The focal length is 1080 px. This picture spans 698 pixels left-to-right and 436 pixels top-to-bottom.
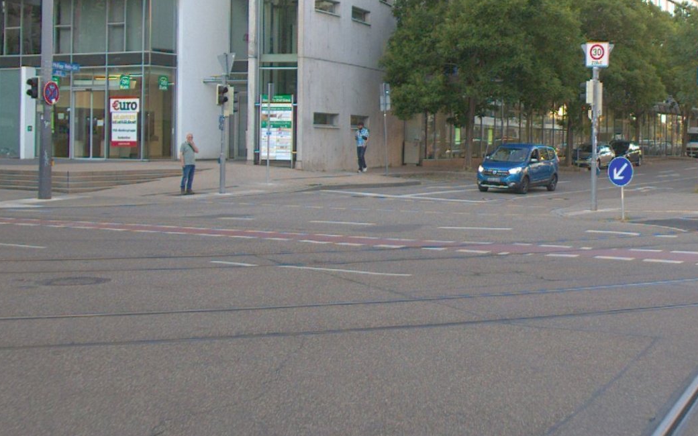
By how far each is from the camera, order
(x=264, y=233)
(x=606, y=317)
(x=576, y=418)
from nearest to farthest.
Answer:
(x=576, y=418)
(x=606, y=317)
(x=264, y=233)

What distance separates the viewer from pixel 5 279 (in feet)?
44.5

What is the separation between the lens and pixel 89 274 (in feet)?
46.3

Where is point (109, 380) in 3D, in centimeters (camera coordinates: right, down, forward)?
(-162, 105, 769)

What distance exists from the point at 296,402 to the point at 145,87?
121 ft

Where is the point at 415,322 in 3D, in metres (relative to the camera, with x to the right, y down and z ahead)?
(0.61, 0.92, 10.00)

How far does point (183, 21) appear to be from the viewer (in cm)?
4347

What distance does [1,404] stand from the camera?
22.9 feet

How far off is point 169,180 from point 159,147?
1481cm

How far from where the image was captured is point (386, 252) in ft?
55.0

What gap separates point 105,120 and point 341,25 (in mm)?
11808

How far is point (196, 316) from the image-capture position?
10477 mm

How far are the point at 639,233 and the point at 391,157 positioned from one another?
30459mm

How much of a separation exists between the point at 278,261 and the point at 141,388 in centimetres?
837

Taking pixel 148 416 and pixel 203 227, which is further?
pixel 203 227

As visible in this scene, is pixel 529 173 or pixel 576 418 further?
pixel 529 173

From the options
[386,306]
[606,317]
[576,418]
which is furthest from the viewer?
[386,306]

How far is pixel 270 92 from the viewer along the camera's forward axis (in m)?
36.5

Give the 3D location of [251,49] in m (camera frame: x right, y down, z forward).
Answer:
(-3.76, -6.22, 42.25)

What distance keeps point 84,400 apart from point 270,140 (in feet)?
116

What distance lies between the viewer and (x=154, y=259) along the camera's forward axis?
15.8 metres

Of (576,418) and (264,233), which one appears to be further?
(264,233)

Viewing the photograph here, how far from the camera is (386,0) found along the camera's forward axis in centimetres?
4995
